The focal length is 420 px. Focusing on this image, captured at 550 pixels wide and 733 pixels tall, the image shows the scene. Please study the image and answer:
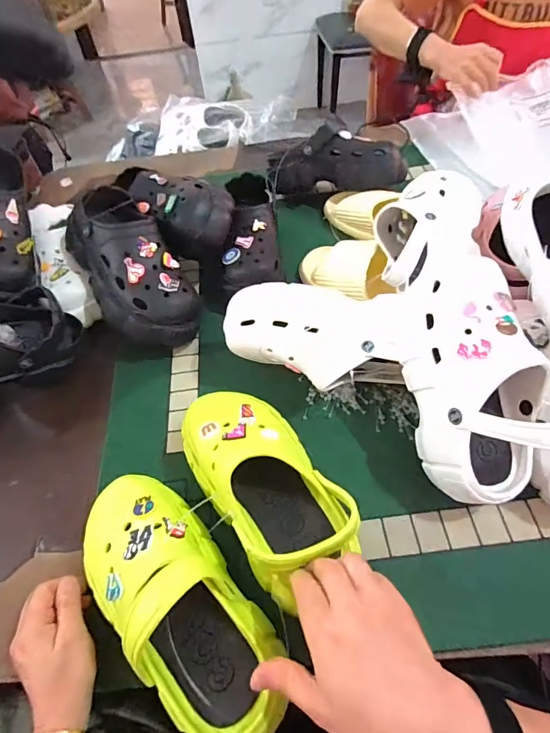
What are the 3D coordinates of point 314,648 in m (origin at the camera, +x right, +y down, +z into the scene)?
(0.026, 0.185, 0.278)

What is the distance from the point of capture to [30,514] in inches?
19.84

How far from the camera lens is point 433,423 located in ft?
1.400

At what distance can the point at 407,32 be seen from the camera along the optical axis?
0.808m

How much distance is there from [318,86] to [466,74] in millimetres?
1902

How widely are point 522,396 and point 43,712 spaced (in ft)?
1.694

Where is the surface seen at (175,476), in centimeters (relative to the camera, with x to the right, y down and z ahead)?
(-12.1, 13.5, 51.6)

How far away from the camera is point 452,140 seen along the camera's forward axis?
0.853 m

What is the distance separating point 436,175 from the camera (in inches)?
23.44

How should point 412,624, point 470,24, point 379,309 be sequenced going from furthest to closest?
point 470,24
point 379,309
point 412,624

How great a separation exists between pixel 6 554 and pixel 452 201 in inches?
27.31

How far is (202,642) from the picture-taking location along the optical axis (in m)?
0.353

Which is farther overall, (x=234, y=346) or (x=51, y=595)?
(x=234, y=346)

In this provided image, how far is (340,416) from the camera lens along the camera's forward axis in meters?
0.536

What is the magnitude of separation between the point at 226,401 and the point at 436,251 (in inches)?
12.04

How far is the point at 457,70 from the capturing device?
2.574 feet

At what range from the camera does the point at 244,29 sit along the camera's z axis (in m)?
2.221

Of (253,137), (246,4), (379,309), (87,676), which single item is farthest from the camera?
(246,4)

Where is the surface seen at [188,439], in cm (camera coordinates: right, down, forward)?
(-9.7, 8.2, 47.3)

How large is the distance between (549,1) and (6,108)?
1.276m

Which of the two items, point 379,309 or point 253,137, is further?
point 253,137

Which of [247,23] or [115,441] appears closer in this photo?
[115,441]

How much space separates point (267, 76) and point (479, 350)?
8.427ft
